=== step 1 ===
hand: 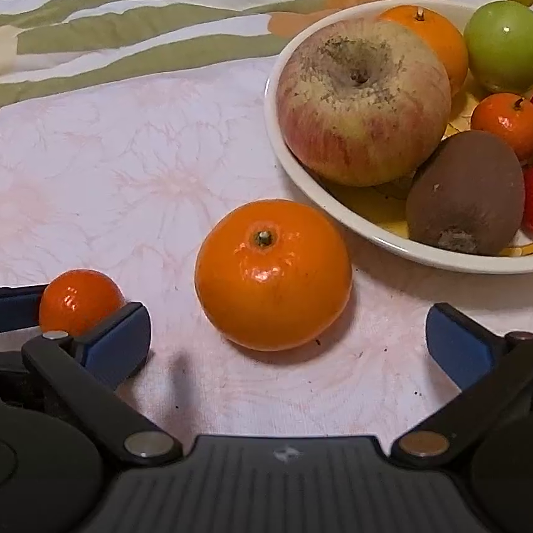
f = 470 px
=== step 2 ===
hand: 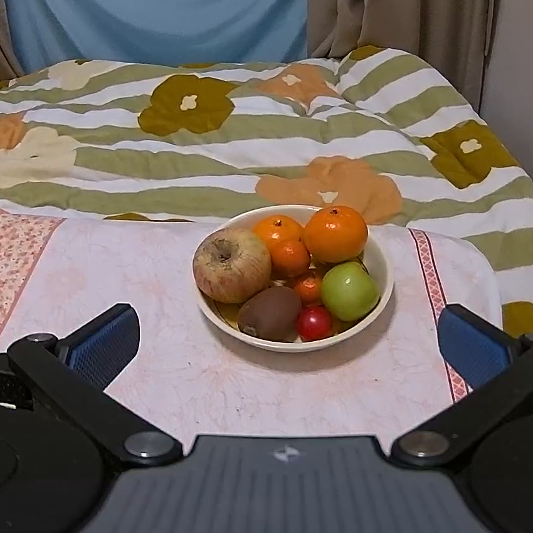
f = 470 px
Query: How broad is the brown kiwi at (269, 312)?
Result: The brown kiwi at (269, 312) is approximately 0.052 meters in width.
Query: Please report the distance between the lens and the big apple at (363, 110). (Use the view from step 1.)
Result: The camera is separated from the big apple at (363, 110) by 0.165 meters.
